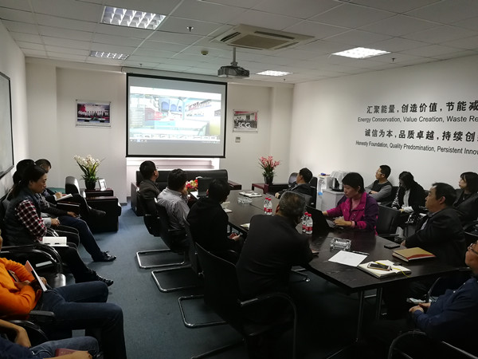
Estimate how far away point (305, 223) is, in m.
3.18
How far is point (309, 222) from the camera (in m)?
3.36
